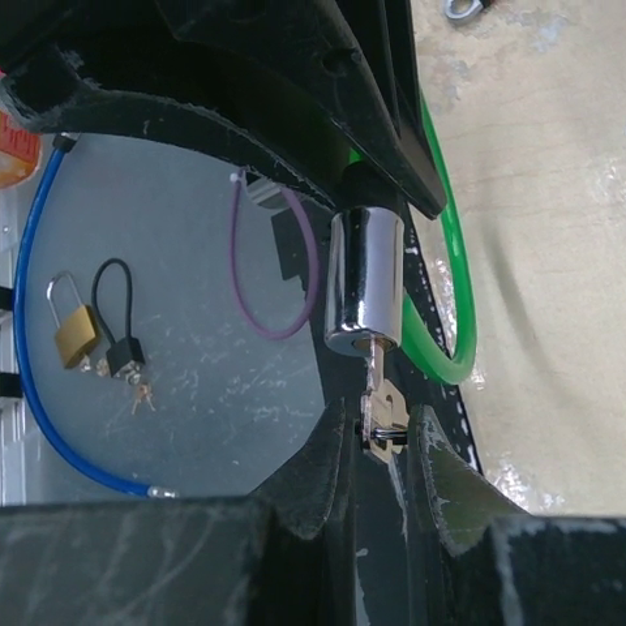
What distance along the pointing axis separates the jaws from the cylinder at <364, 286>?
0.031 m
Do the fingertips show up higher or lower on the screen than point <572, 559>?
Higher
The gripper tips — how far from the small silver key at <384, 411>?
0.018 m
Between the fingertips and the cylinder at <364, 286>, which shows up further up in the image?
The cylinder at <364, 286>
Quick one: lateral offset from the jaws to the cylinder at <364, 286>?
Left by 0.006 m
